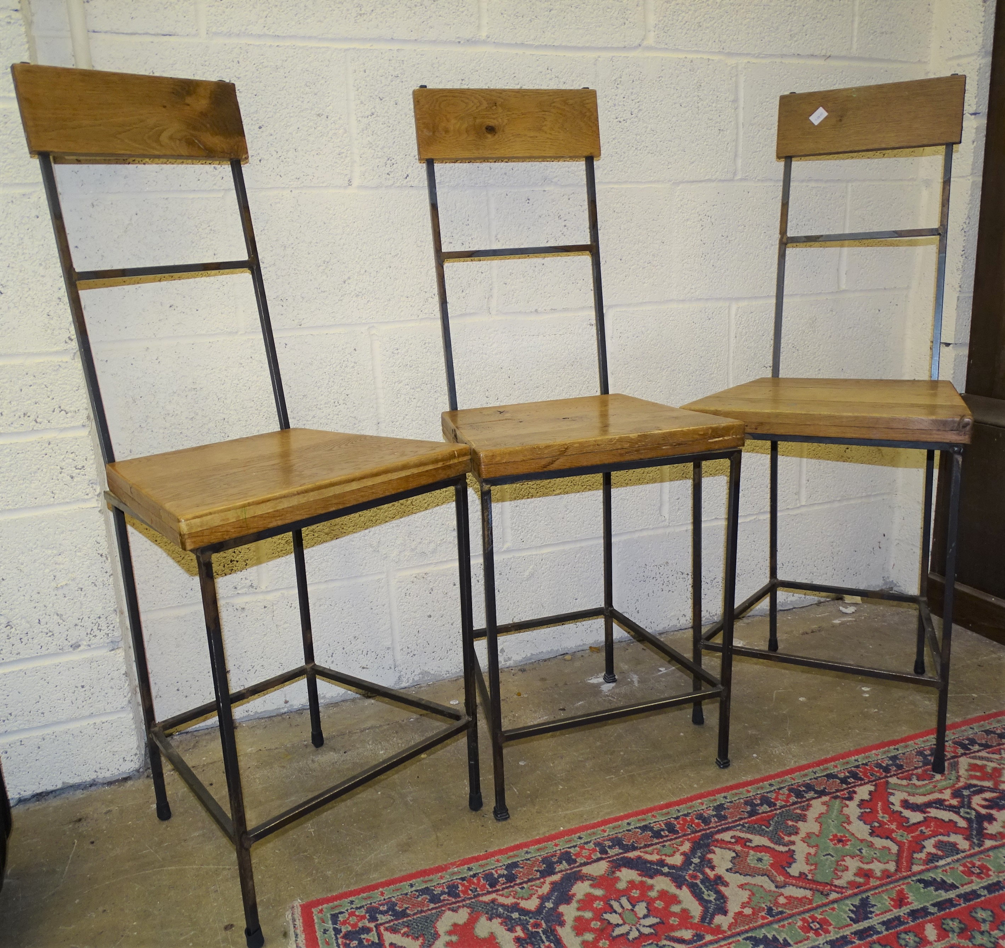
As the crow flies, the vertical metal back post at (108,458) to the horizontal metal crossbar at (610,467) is 0.7 metres.
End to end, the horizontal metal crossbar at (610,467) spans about 0.3 metres.
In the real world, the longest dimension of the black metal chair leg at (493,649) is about 0.4 metres.
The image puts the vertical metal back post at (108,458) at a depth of 1.6 metres.
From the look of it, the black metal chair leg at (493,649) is 1.6 metres from the camera.
